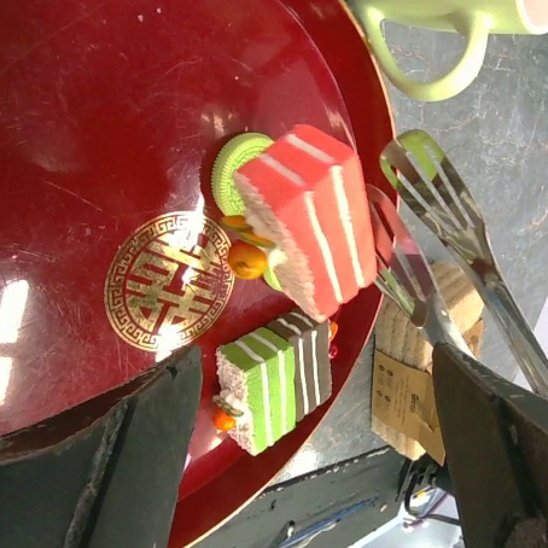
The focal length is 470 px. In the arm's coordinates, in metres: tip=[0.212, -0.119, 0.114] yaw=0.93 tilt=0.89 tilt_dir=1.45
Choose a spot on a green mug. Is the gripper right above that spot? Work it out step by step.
Green mug: pixel (476, 18)
Going straight down, the gripper lands at: (145, 264)
Error right in the image ≈ 0.123 m
Error up in the image ≈ 0.097 m
Image right, in the arm's axes = (cos(yaw), sin(yaw)) = (cos(0.93), sin(0.93)) = (0.598, 0.802)
Image up, in the arm's axes = (-sin(yaw), cos(yaw)) = (-0.802, 0.598)
Move = error right × image right + error up × image up = 0.123 × (0.598, 0.802) + 0.097 × (-0.802, 0.598) = (-0.004, 0.157) m
Target = tip + move = (0.212, -0.119) + (-0.004, 0.157) = (0.208, 0.038) m
Length of the move = √((-0.004)² + 0.157²) = 0.157 m
Lined up (within 0.02 m)? 0.157 ≥ 0.02, so no
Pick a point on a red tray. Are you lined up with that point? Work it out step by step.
Red tray: pixel (81, 117)
Going straight down, the gripper lands at: (145, 264)
Error right in the image ≈ -0.015 m
Error up in the image ≈ 0.064 m
Image right, in the arm's axes = (cos(yaw), sin(yaw)) = (cos(0.93), sin(0.93)) = (0.598, 0.802)
Image up, in the arm's axes = (-sin(yaw), cos(yaw)) = (-0.802, 0.598)
Move = error right × image right + error up × image up = -0.015 × (0.598, 0.802) + 0.064 × (-0.802, 0.598) = (-0.060, 0.026) m
Target = tip + move = (0.212, -0.119) + (-0.060, 0.026) = (0.152, -0.093) m
Length of the move = √((-0.060)² + 0.026²) = 0.065 m
Lined up (within 0.02 m)? 0.065 ≥ 0.02, so no
